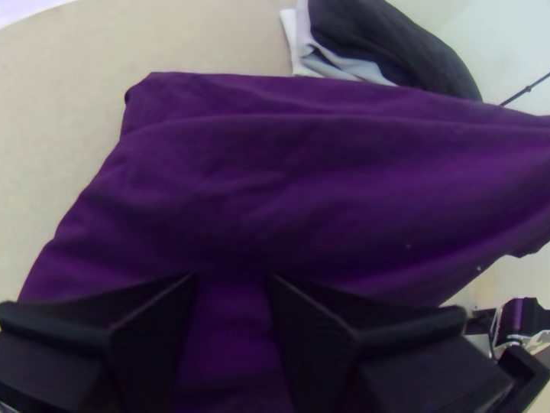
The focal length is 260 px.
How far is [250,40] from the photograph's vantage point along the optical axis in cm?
25.4

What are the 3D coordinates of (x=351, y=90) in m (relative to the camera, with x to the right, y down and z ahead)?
(0.047, -0.067, 0.141)

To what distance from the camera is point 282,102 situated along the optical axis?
0.130 m

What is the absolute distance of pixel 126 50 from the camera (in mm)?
179

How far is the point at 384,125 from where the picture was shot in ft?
0.367

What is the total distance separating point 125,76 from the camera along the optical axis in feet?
0.565

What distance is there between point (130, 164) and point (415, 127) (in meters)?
0.140

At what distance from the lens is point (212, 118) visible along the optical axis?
0.114 m

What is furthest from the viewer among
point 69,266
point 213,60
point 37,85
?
point 213,60

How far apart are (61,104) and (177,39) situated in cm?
12.9

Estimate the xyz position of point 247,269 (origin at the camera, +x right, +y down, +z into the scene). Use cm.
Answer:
(-1.1, 2.6, 10.7)

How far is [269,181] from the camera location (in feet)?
0.360

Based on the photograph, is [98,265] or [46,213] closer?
[98,265]

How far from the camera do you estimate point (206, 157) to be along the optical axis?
11.0cm

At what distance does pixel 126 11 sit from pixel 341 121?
261 millimetres

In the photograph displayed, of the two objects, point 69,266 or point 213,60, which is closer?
point 69,266

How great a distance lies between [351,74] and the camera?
0.253 metres

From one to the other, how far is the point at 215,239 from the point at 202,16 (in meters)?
0.270

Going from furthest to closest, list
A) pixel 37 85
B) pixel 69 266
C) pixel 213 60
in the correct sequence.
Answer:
pixel 213 60 → pixel 37 85 → pixel 69 266

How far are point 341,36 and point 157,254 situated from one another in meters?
0.242

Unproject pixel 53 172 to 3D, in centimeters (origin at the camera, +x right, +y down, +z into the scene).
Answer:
(-14.5, -2.4, 12.8)

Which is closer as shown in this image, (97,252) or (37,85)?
(97,252)
